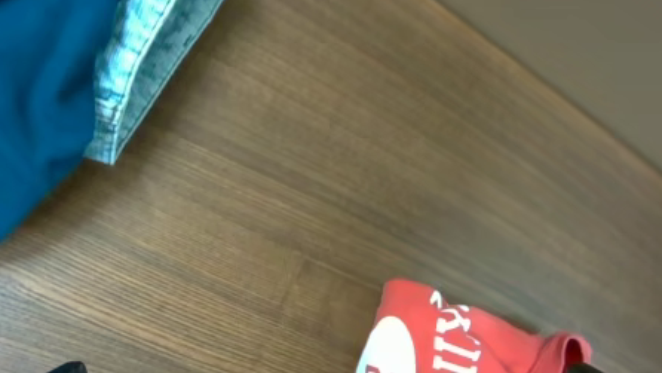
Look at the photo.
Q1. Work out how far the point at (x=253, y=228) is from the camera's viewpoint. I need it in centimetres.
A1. 35.1 cm

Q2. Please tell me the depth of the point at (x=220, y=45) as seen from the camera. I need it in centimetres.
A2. 37.2 cm

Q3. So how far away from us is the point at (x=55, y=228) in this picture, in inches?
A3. 11.8 in

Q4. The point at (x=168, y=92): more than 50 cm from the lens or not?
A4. no

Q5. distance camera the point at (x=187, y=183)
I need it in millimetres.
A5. 339 mm

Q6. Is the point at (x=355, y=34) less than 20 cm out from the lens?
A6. no

